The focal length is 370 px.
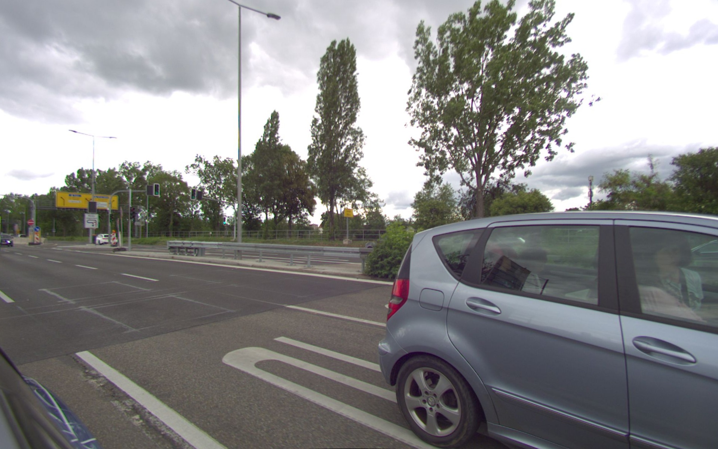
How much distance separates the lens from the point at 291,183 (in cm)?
4938

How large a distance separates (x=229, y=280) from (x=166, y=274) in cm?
353

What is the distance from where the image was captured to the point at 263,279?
11.2 m

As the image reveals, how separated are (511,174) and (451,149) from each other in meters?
6.21

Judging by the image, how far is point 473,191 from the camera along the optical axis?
1495 inches

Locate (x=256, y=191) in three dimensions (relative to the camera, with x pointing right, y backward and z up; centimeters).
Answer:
(-1200, -4607, 385)

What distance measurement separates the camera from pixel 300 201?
6000cm

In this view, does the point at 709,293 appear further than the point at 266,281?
No

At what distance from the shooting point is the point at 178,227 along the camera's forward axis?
78339 mm

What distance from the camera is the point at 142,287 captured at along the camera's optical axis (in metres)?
10.1

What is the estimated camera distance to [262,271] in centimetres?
1344

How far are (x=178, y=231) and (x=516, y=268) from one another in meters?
83.5

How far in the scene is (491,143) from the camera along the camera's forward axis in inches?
1380

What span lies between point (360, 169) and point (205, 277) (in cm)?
2805

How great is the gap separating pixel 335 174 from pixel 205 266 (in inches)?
898

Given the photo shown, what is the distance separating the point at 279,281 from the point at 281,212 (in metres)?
42.6

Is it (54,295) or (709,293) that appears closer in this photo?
(709,293)

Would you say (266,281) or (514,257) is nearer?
(514,257)

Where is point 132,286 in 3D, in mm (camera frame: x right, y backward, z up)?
(-6139, -10384, -1713)

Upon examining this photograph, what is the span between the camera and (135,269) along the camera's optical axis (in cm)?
1507

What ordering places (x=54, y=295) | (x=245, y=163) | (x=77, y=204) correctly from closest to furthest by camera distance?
(x=54, y=295) → (x=245, y=163) → (x=77, y=204)

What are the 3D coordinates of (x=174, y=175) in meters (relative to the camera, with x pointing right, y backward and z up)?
(-36.76, -76.66, 9.52)

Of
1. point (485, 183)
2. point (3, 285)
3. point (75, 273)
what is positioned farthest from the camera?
point (485, 183)
